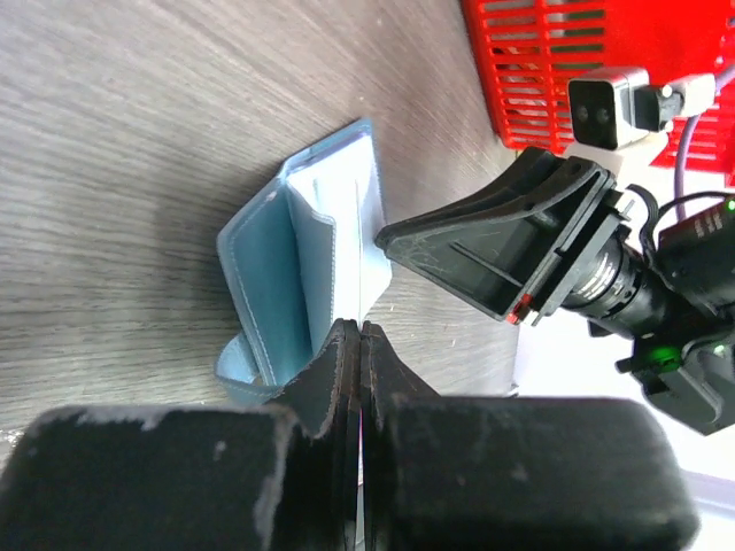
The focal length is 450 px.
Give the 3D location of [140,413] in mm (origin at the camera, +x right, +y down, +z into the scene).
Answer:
(-17, 10, 34)

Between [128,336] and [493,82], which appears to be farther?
[493,82]

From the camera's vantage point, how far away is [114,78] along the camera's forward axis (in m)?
0.142

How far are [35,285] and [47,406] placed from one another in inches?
1.48

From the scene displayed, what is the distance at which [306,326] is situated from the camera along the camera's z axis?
222mm

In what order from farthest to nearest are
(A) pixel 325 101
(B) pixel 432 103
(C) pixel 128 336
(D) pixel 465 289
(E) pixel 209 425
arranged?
(B) pixel 432 103, (D) pixel 465 289, (A) pixel 325 101, (C) pixel 128 336, (E) pixel 209 425

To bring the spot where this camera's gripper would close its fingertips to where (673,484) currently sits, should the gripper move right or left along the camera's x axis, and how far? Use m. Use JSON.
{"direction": "right", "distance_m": 0.024}

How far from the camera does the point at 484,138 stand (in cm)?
46.2

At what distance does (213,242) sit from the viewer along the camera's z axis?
0.182 meters

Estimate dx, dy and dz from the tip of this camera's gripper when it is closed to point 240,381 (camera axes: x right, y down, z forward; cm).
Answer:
(-5.2, 2.6, 4.4)

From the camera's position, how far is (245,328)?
0.643 ft

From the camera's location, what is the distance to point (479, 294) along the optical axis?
0.267 m

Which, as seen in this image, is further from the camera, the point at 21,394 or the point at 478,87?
the point at 478,87

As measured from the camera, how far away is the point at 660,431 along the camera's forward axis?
0.109 ft

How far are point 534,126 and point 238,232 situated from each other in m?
0.381

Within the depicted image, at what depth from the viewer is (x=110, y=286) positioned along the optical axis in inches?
5.84

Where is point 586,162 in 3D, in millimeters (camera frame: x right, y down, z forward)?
(116, -62, 239)

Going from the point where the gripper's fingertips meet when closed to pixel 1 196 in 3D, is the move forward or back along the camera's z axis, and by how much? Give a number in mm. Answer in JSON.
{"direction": "back", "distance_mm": 29}

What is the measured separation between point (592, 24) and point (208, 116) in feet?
1.035

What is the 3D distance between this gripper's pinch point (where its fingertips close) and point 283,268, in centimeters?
7.1

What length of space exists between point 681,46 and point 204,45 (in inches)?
13.53

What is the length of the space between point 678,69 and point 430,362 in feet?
1.007

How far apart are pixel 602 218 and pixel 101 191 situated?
0.771 feet

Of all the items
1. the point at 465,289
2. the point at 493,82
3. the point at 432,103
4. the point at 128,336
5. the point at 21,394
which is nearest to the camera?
the point at 21,394

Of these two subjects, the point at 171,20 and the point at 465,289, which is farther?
the point at 465,289

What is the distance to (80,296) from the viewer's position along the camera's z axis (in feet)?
0.461

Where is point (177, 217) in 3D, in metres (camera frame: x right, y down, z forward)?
(-0.071, -0.022, 0.167)
